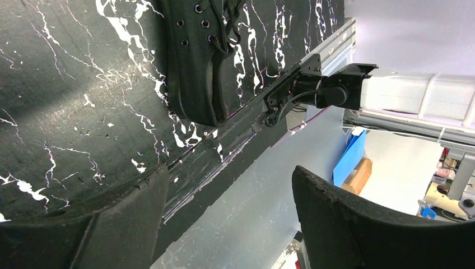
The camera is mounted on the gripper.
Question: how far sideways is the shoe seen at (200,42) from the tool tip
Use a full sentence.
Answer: The left-right offset of the shoe seen at (200,42) with respect to the end effector is 0.034m left.

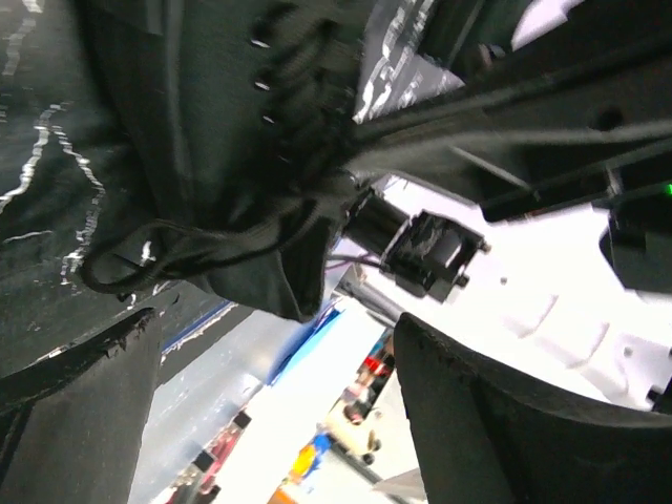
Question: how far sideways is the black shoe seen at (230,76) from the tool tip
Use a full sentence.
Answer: The left-right offset of the black shoe seen at (230,76) with respect to the end effector is 0.013m left.

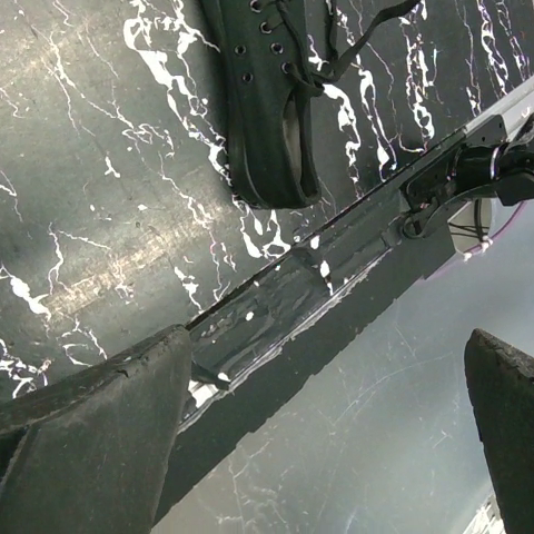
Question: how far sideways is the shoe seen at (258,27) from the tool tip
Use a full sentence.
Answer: The left-right offset of the shoe seen at (258,27) with respect to the end effector is 0.053m left.

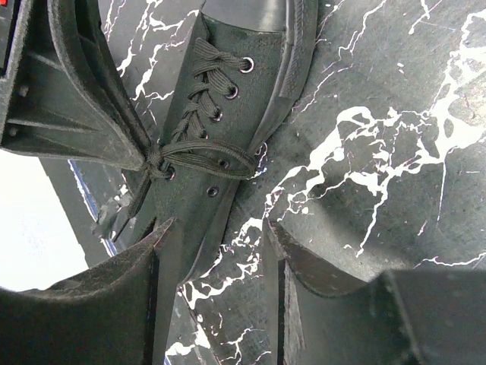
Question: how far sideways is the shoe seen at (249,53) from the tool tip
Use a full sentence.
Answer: The left-right offset of the shoe seen at (249,53) with respect to the end effector is 0.016m right.

